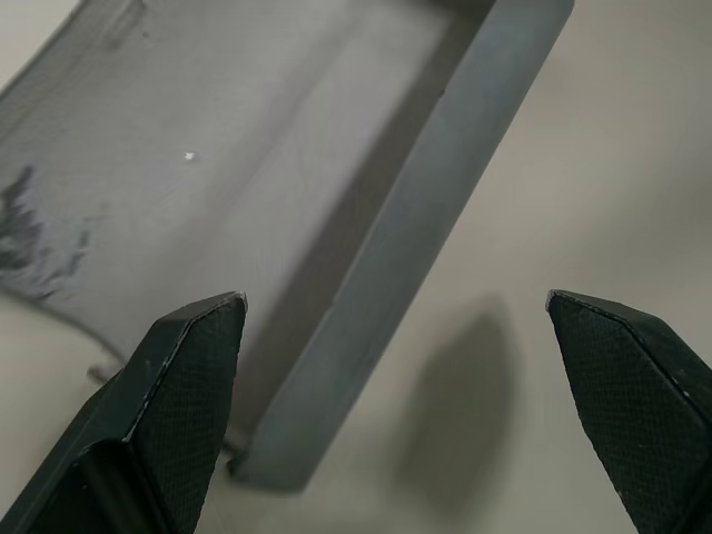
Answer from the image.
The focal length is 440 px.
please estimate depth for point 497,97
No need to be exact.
5 in
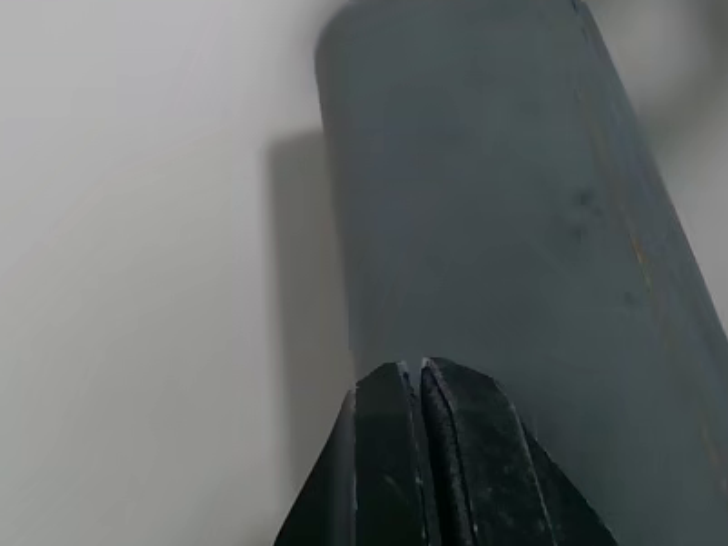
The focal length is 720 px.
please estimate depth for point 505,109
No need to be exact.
5 in
